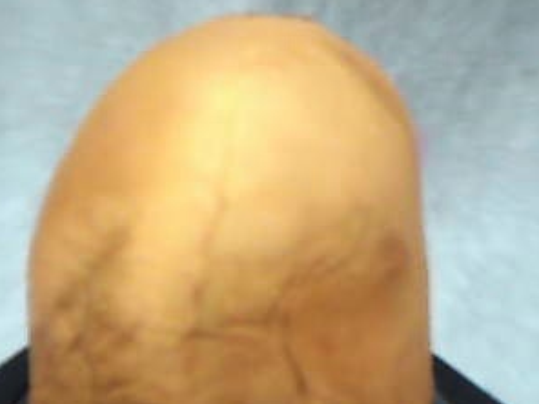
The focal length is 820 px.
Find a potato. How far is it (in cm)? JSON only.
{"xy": [233, 386], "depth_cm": 8.4}
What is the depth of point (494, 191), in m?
0.202
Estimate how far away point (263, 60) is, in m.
0.091
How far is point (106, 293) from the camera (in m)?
0.086
